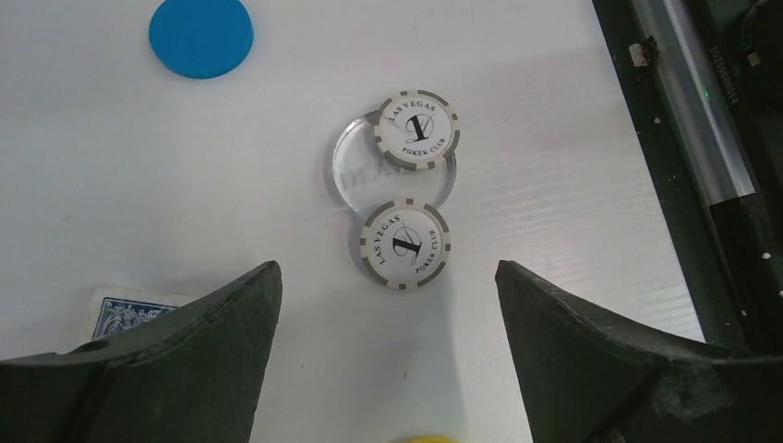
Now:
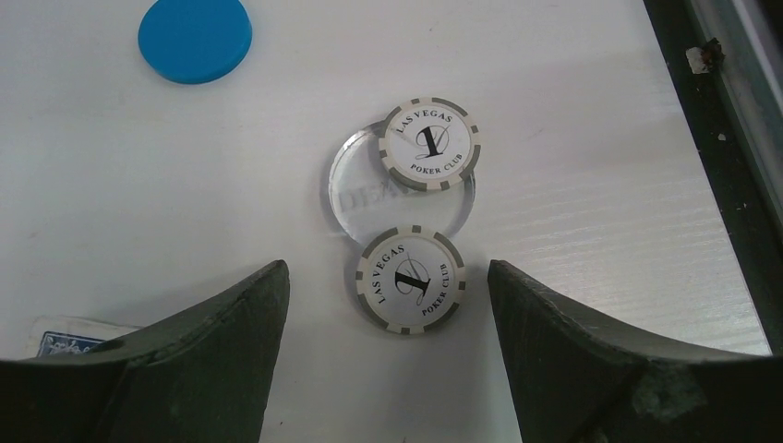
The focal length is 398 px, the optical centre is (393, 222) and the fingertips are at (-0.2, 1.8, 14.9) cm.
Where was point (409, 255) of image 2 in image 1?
[404, 223]
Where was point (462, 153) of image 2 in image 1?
[444, 137]
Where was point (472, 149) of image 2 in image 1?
[453, 133]
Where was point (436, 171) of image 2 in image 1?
[423, 153]
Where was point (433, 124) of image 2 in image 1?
[419, 113]
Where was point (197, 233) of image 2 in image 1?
[217, 212]
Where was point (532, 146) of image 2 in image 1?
[502, 130]
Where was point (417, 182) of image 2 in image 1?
[408, 162]
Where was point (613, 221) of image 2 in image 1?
[569, 191]
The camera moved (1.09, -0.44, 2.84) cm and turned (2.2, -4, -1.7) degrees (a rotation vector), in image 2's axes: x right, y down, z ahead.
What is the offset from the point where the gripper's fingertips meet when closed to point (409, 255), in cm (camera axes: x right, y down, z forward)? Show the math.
Same point in image 1: (404, 223)
Lens distortion: small
Corrected for the turn = (404, 223) rotated by (-2.2, 4, 1.7) degrees = (432, 239)
Shift in x = 432 − 409 = 23 px
Pixels from centre = 432 − 393 = 39 px
Depth = (focal length × move right − pixels from centre × move ahead) ÷ shift = (398 × 1.09 − 39 × 2.84) ÷ 23 = (433.82 − 110.76) ÷ 23 = 323.06 ÷ 23 = 14.0 cm
Right of the camera = (x − centre x) × depth ÷ focal length = (409 − 393) × 14.0 ÷ 398 = 0.6 cm
Down from the camera = (y − centre y) × depth ÷ focal length = (255 − 222) × 14.0 ÷ 398 = 1.2 cm
Offset = (right, down, depth) − fingertips = (0.6, 1.2, 14.0) − (-0.2, 1.8, 14.9) = (0.8, -0.6, -0.9) cm
Would the fingertips close on that exact spot? maybe
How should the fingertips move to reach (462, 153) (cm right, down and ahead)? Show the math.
Same point in image 1: (444, 137)
Lens distortion: small, but the point shifts too little to triangulate reliably
Depth ≈ 15.4 cm
Right of the camera = (x − centre x) × depth ÷ focal length = (462 − 393) × 15.4 ÷ 398 = 2.7 cm
Down from the camera = (y − centre y) × depth ÷ focal length = (153 − 222) × 15.4 ÷ 398 = -2.7 cm
Offset = (right, down, depth) − fingertips = (2.7, -2.7, 15.4) − (-0.2, 1.8, 14.9) = (2.9, -4.5, 0.5) cm
Would the fingertips close on that exact spot? no
